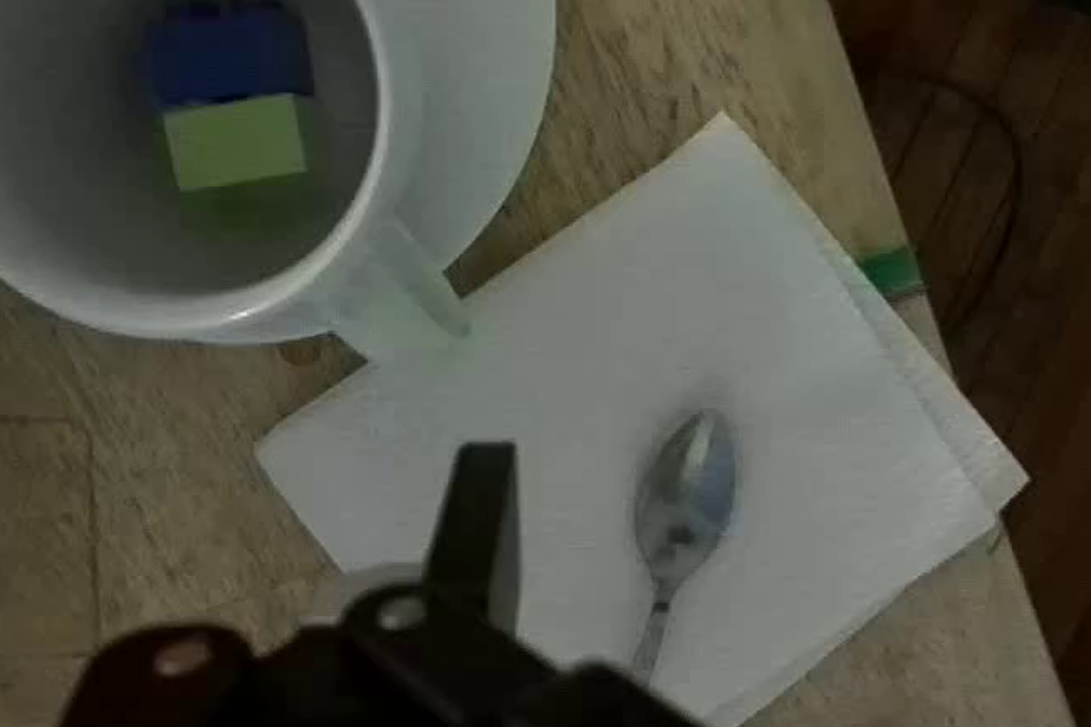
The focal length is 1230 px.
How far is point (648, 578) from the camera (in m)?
0.363
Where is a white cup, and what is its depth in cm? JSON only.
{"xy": [15, 125], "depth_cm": 25.8}
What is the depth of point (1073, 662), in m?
1.325
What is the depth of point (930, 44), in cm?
121.4
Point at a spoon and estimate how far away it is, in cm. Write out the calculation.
Pixel: (690, 496)
Edge pixels: (633, 519), (708, 553)
Span in pixels = sqrt((708 - 633)**2 + (553 - 519)**2) = 82 px
True span ~ 2.3 cm
Depth = focal length * true span / span in pixels = 1230 * 2.3 / 82 = 34.5 cm
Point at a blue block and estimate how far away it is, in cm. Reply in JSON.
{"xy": [229, 52], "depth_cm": 29.6}
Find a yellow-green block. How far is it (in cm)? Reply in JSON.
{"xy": [237, 141], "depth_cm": 29.8}
